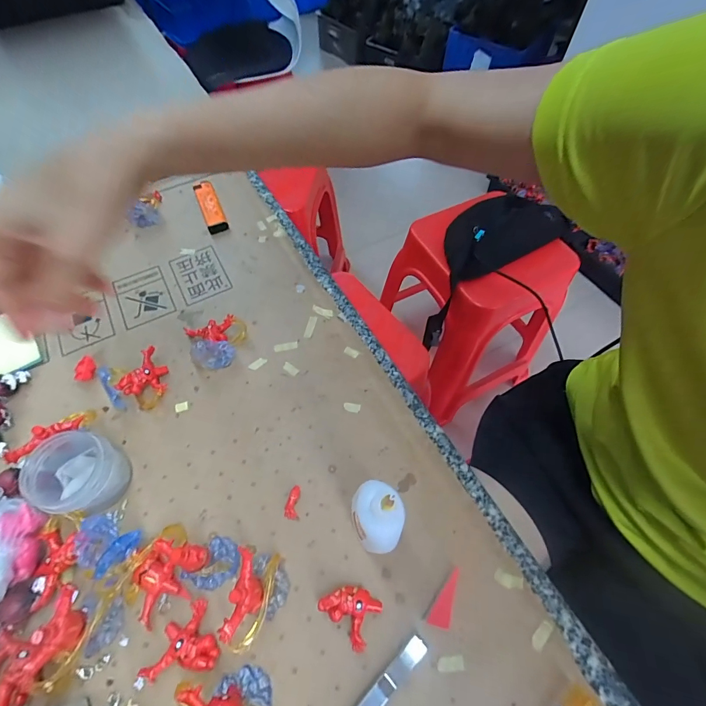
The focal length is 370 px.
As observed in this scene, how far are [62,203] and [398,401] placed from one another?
270mm

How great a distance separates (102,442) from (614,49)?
0.392 meters

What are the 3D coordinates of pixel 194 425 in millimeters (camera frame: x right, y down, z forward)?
(-136, 62, 318)

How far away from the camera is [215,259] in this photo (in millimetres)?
411

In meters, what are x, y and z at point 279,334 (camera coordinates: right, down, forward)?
(-0.072, -0.019, 0.363)

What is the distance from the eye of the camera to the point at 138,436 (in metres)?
0.312

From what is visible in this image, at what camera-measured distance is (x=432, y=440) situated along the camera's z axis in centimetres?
32.1

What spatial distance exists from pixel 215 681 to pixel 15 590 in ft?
0.482

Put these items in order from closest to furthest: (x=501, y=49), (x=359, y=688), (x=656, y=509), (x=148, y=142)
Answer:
(x=148, y=142), (x=359, y=688), (x=656, y=509), (x=501, y=49)

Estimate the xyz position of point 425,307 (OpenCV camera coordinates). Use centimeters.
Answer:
(23.3, -14.5, 118.9)

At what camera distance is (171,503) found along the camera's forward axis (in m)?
0.287

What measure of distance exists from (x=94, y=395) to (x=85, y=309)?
106mm

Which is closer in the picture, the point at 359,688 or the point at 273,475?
the point at 359,688

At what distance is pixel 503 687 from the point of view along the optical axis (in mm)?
235

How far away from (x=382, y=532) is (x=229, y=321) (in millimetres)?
234

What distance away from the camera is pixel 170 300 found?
15.18 inches

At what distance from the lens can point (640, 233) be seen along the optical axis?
0.196 meters

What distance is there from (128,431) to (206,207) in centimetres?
26.9

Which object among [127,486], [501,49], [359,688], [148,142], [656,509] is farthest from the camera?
[501,49]

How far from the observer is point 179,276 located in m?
0.403

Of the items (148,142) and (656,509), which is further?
(656,509)

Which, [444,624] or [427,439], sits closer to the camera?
[444,624]

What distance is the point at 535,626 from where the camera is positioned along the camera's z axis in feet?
0.824
